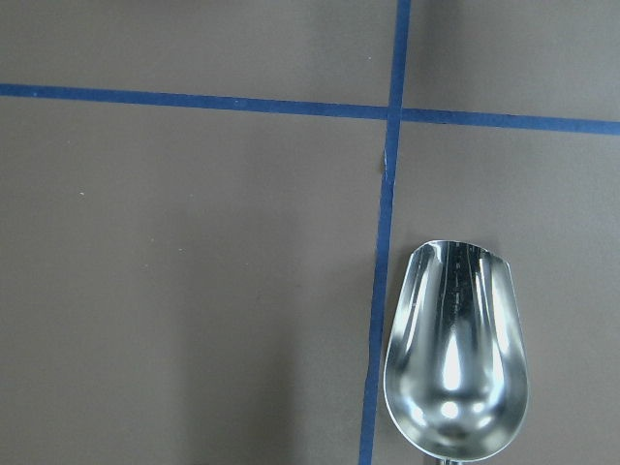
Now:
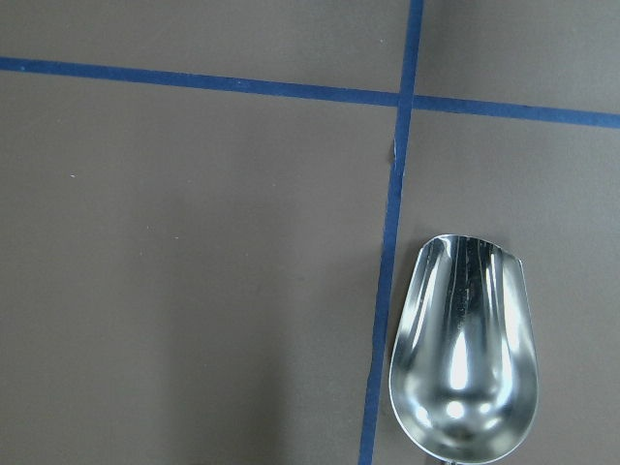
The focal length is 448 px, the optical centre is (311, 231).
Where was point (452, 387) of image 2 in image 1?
[446, 387]
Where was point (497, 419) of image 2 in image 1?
[490, 418]
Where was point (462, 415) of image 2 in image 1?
[456, 414]
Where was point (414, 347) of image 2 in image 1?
[407, 349]
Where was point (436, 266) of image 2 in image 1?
[427, 271]
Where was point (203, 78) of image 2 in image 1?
[203, 99]
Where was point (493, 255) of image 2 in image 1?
[481, 259]
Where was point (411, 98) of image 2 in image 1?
[399, 111]
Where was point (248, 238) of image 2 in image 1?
[248, 248]
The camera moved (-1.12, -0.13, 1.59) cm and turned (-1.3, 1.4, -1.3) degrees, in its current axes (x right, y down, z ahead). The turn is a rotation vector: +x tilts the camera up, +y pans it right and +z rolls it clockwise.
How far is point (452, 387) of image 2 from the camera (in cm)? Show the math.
Same point in image 1: (446, 387)
Lens distortion: small
Corrected for the turn = (446, 387) rotated by (1.3, -1.4, 1.3) degrees = (430, 378)
Parallax in x = 430 - 452 = -22 px
Pixels from centre = 430 - 311 = 119 px
Depth = (focal length · move right - pixels from centre · move ahead) / parallax = (448 · (-1.12) - 119 · 1.59) / (-22) = (-501.76 - 189.21) / (-22) = -690.97 / (-22) = 31.4 cm
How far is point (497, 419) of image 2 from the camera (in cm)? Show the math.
Same point in image 1: (490, 418)
Lens distortion: small
Corrected for the turn = (490, 418) rotated by (1.3, -1.4, 1.3) degrees = (472, 408)
Parallax in x = 472 - 497 = -25 px
Pixels from centre = 472 - 311 = 161 px
Depth = (focal length · move right - pixels from centre · move ahead) / parallax = (448 · (-1.12) - 161 · 1.59) / (-25) = (-501.76 - 255.99) / (-25) = -757.75 / (-25) = 30.3 cm
